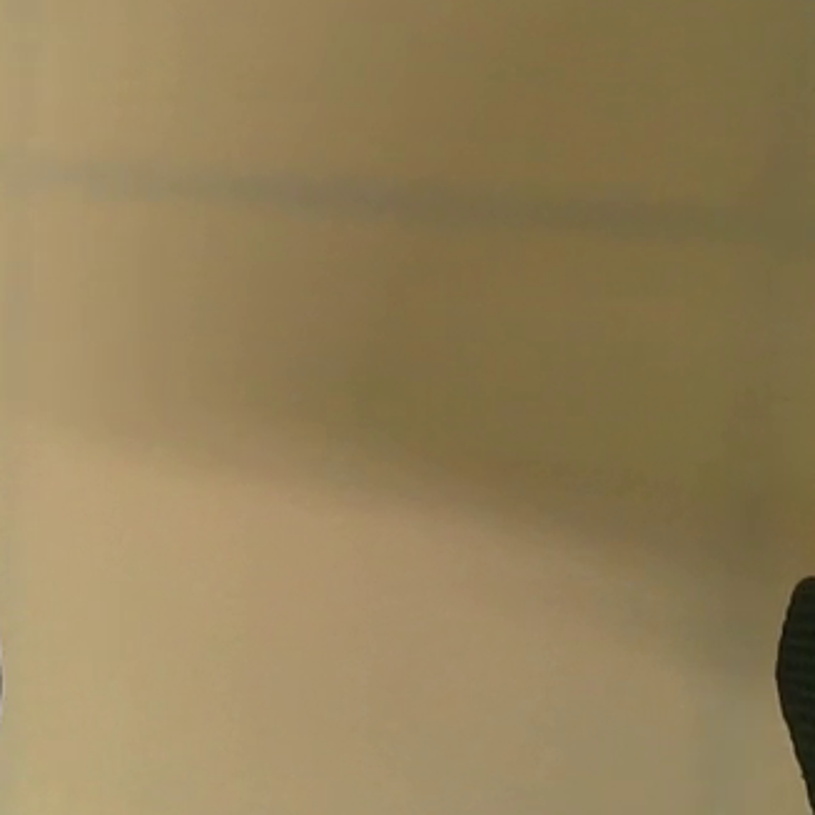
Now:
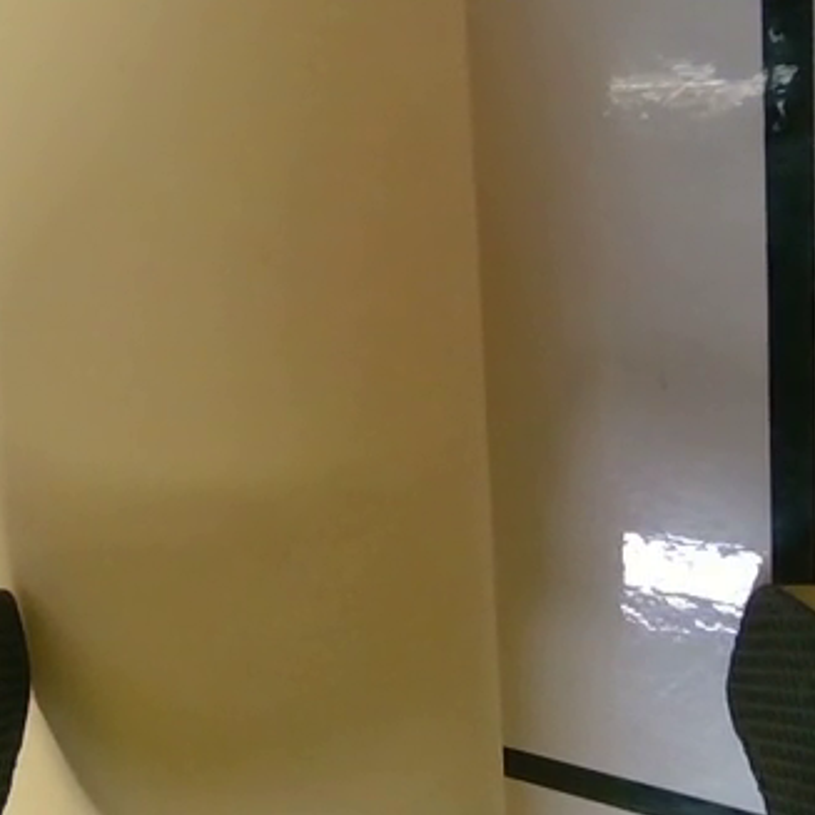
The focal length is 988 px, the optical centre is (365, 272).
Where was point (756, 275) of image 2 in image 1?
[713, 623]
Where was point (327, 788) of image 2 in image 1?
out of view
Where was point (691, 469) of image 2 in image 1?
[641, 766]
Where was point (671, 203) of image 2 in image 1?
[655, 555]
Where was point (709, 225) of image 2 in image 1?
[682, 578]
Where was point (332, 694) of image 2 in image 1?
out of view
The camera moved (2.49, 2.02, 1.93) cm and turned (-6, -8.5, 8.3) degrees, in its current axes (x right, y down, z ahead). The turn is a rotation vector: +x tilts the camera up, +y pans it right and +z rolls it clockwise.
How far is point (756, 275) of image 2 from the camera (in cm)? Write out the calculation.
Same point in image 1: (713, 623)
Lens distortion: small
With the camera's turn undone = (713, 623) rotated by (6, 8.5, -8.3) degrees = (917, 464)
Parallax in y = 464 − 275 = 189 px
Pixels from centre = 464 − 272 = 192 px
Depth = (focal length × move down − pixels from centre × move ahead) ÷ parallax = (988 × 2.02 − 192 × 1.93) ÷ 189 = (1995.76 − 370.56) ÷ 189 = 1625.2 ÷ 189 = 8.6 cm
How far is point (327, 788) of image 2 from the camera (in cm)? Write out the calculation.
Same point in image 1: out of view, so can't triangulate
Depth by eye ≈ 10.2 cm
